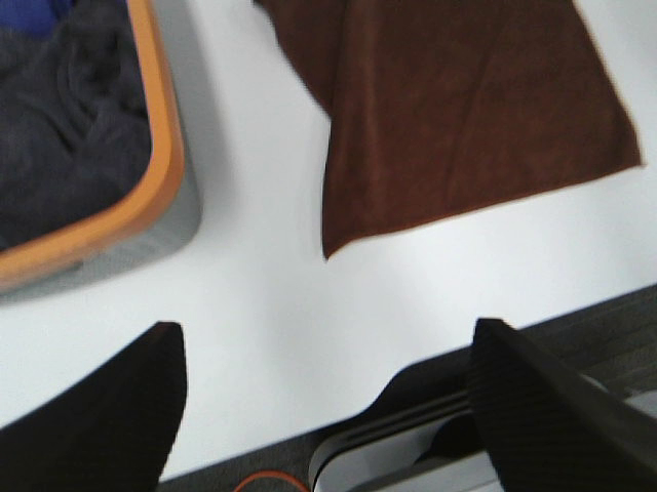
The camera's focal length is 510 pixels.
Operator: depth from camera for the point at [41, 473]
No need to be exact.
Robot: approximately 6 centimeters
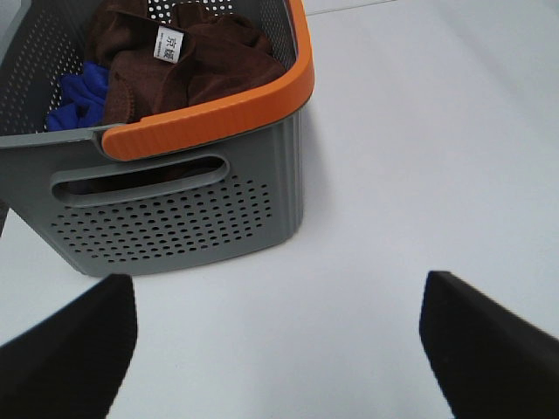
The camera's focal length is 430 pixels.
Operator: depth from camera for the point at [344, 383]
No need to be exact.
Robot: approximately 34 centimeters
